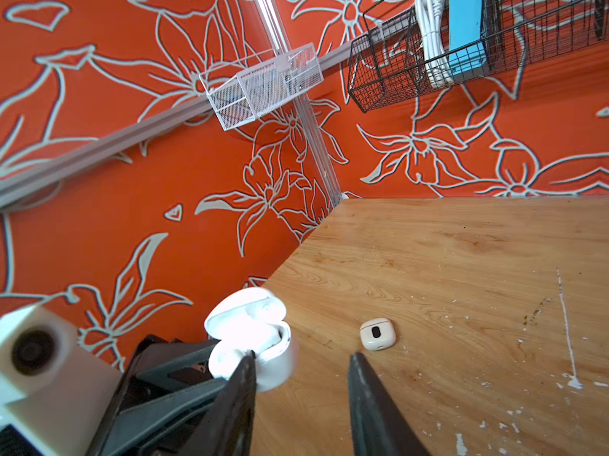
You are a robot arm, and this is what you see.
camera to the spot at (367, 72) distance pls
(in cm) approximately 61.9 centimetres
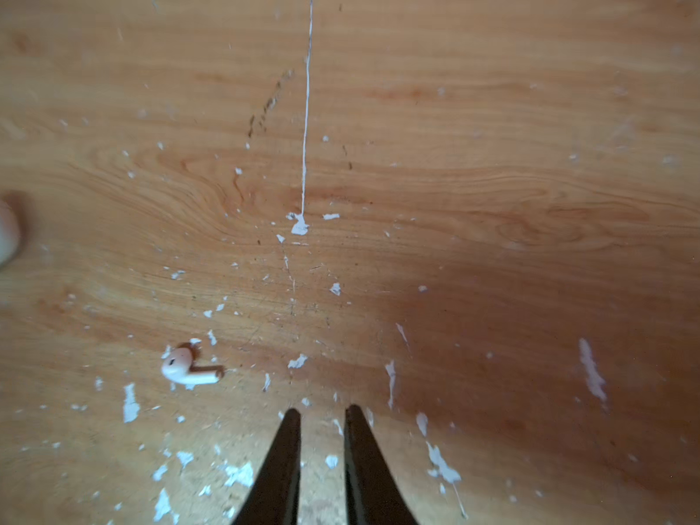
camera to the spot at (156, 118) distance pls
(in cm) approximately 20.5 centimetres
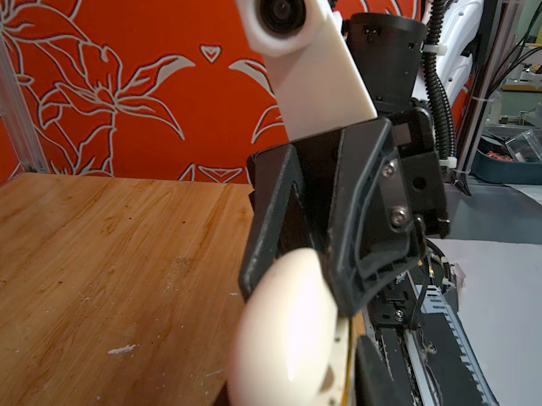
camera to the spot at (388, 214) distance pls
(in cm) approximately 13.3 centimetres
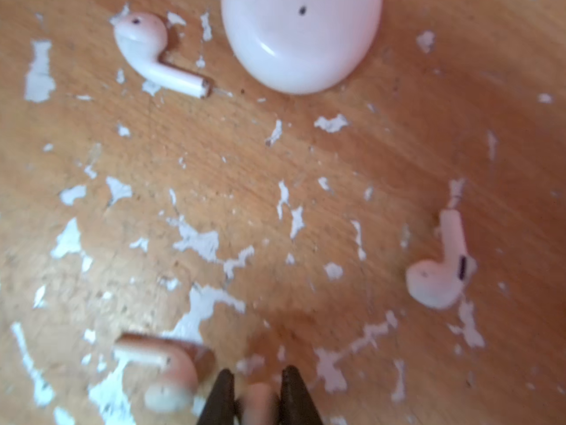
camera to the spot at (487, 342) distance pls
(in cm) approximately 12.0 centimetres
